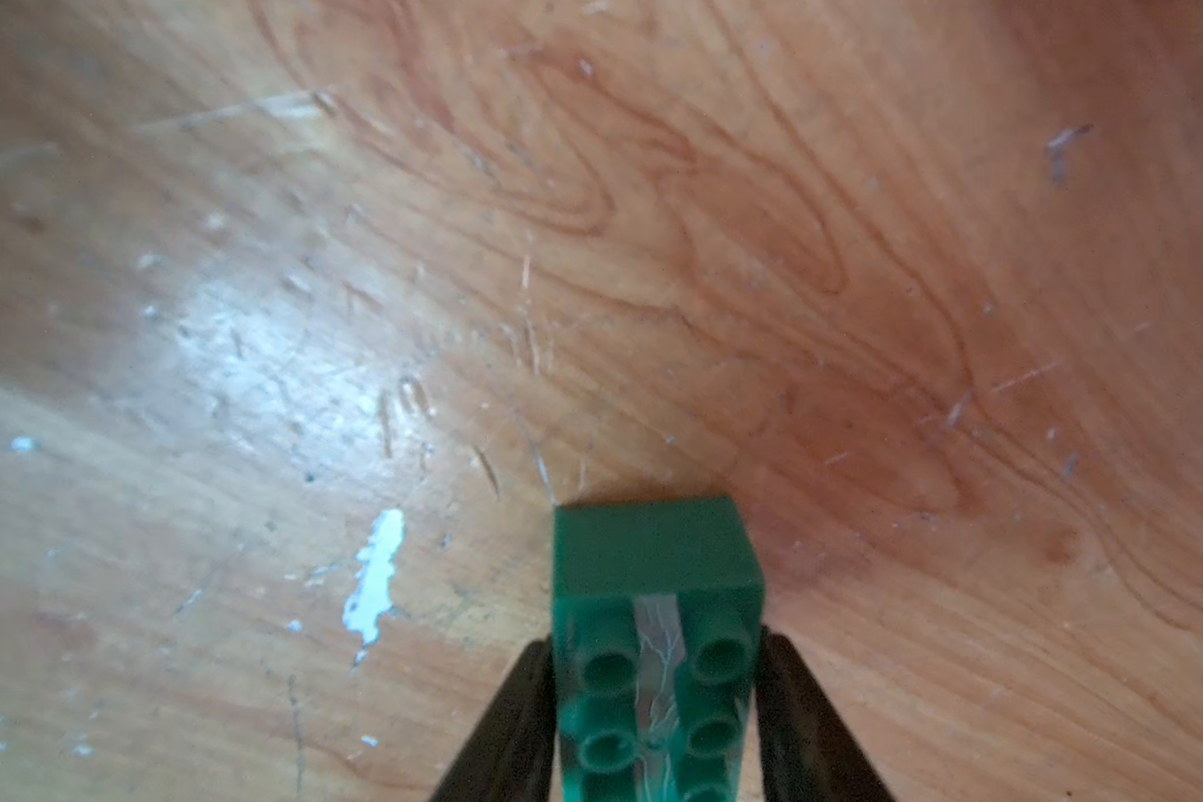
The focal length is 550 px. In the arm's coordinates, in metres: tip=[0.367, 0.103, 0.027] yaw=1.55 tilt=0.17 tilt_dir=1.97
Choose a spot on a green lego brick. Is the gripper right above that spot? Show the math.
Green lego brick: pixel (655, 566)
Going straight down, the gripper lands at: (661, 668)
Error right in the image ≈ -0.002 m
Error up in the image ≈ 0.023 m
Image right, in the arm's axes = (cos(yaw), sin(yaw)) = (cos(1.55), sin(1.55)) = (0.021, 1.000)
Image up, in the arm's axes = (-sin(yaw), cos(yaw)) = (-1.000, 0.021)
Move = error right × image right + error up × image up = -0.002 × (0.021, 1.000) + 0.023 × (-1.000, 0.021) = (-0.023, -0.002) m
Goal = tip + move = (0.367, 0.103) + (-0.023, -0.002) = (0.344, 0.101) m
Length of the move = √((-0.023)² + (-0.002)²) = 0.023 m
Lined up (within 0.02 m)? 0.023 ≥ 0.02, so no
